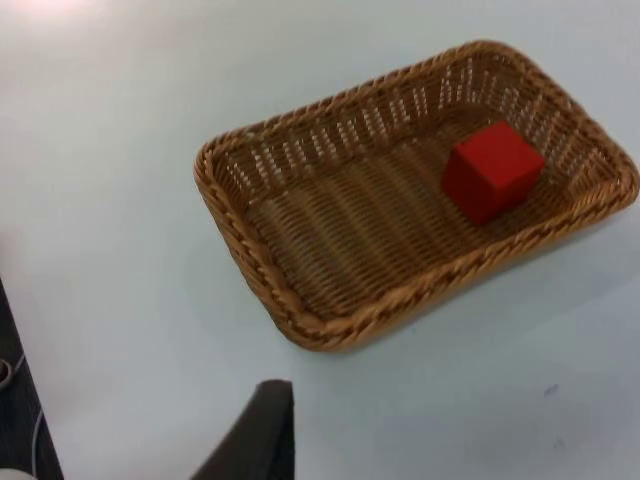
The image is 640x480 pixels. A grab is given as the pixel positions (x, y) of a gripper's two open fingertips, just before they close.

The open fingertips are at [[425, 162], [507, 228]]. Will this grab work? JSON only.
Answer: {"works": true}

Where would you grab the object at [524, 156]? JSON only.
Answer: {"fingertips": [[439, 151], [533, 216]]}

